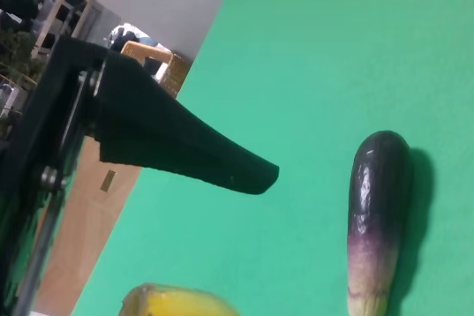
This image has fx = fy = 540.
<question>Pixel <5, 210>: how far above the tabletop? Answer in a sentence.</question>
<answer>Pixel <5, 210> is 29.6 centimeters above the tabletop.</answer>
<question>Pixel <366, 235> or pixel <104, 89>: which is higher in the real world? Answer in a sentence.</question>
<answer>The one that's higher is pixel <104, 89>.</answer>
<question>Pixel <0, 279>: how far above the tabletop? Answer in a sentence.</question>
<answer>Pixel <0, 279> is 28.7 centimeters above the tabletop.</answer>
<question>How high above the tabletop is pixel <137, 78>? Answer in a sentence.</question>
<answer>Relative to the tabletop, the height of pixel <137, 78> is 27.1 centimeters.</answer>
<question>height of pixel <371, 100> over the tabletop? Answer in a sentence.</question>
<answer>Pixel <371, 100> is 0.0 centimeters above the tabletop.</answer>
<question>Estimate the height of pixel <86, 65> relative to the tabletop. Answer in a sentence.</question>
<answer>Measured up from the tabletop, pixel <86, 65> is at 28.7 centimeters.</answer>
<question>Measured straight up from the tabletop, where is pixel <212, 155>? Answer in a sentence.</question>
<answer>Pixel <212, 155> is 23.8 centimeters above the tabletop.</answer>
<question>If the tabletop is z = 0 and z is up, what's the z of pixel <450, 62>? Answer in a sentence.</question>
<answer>Relative to the tabletop, the height of pixel <450, 62> is 0.0 centimeters.</answer>
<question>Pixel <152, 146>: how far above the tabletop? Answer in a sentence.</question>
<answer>Relative to the tabletop, the height of pixel <152, 146> is 25.5 centimeters.</answer>
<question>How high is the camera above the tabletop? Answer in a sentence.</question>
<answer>The camera is 34.0 centimeters above the tabletop.</answer>
